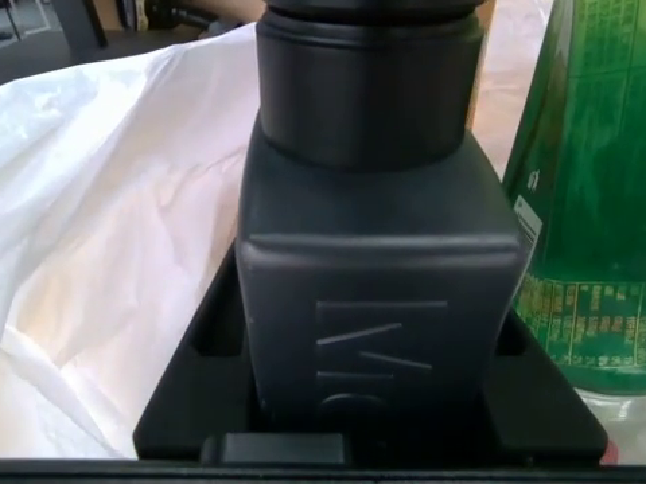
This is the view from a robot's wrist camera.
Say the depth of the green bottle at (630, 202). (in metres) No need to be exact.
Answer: 0.09 metres
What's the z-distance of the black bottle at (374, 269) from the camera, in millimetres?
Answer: 54 millimetres
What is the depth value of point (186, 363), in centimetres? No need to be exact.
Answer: 8 centimetres
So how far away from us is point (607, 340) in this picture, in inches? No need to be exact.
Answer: 4 inches
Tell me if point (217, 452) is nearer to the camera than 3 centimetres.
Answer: no
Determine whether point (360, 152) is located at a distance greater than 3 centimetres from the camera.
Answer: yes
